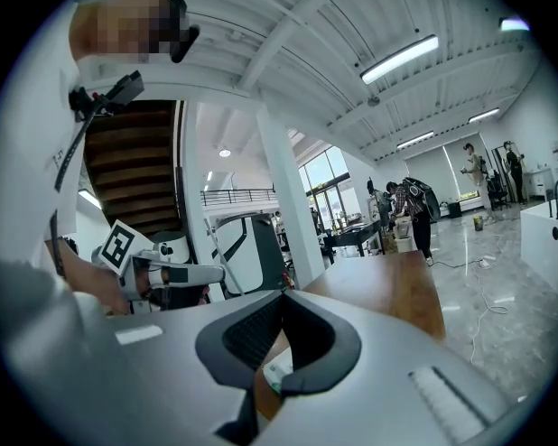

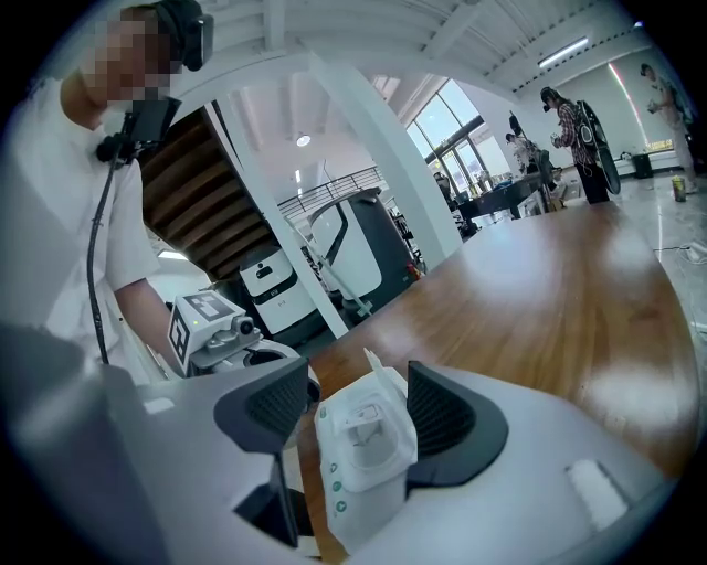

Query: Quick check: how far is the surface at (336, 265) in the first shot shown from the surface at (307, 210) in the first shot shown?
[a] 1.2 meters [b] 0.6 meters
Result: b
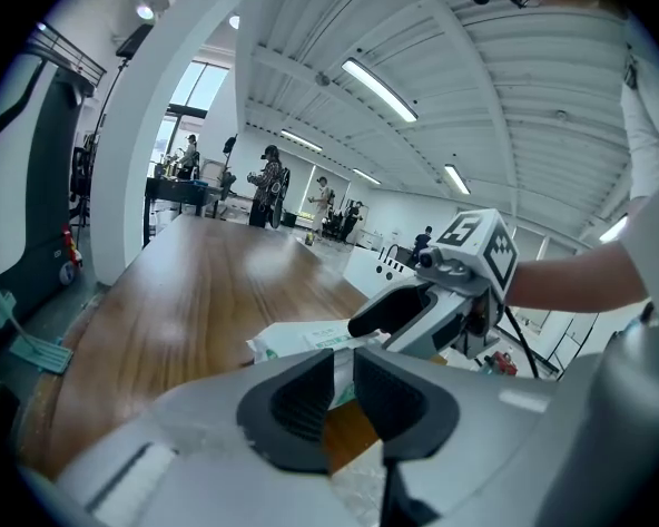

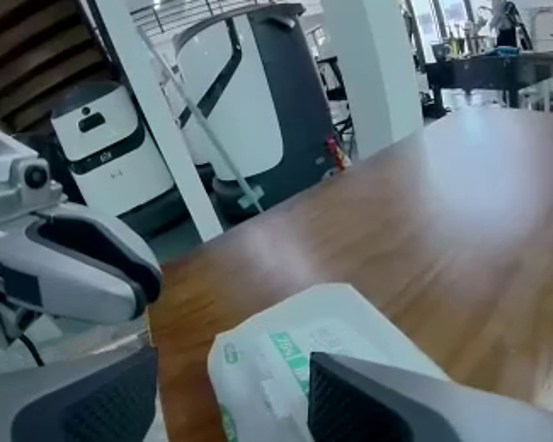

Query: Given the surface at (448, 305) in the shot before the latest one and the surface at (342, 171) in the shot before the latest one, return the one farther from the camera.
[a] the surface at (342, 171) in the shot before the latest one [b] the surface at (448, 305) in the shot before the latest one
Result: a
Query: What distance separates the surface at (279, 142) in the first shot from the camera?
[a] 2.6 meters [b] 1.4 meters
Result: b
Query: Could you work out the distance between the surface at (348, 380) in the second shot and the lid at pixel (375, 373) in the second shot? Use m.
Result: 0.1 meters
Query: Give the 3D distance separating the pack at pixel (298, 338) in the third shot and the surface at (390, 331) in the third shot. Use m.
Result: 0.1 meters
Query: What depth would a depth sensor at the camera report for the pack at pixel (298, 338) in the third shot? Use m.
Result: 0.2 meters
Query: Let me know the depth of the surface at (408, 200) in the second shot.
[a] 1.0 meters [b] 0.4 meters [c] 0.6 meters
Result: a
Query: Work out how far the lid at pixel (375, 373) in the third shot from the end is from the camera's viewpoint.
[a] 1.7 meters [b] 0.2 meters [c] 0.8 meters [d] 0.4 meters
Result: b
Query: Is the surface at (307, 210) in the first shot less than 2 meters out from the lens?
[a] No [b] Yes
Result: b
